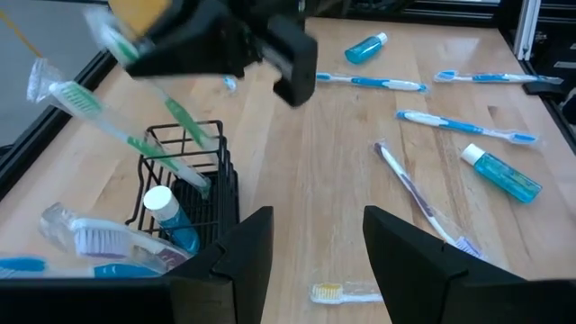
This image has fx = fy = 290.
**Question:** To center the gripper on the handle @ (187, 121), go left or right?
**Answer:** left

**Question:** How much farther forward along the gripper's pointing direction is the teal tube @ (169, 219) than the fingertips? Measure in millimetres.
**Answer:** 114 millimetres

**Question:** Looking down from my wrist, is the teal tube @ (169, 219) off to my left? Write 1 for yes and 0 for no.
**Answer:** 1

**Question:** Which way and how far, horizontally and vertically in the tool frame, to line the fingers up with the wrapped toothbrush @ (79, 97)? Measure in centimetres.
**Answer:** 15.2 centimetres to the left, 3.2 centimetres up

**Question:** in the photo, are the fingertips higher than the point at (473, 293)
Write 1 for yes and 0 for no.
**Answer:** 1

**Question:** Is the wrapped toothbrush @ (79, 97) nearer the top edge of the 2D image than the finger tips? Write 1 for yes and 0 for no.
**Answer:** 1

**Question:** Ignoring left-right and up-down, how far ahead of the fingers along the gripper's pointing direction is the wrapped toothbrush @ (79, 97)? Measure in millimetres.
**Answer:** 101 millimetres

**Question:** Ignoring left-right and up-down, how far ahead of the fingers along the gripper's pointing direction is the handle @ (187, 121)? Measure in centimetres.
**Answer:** 17.1 centimetres

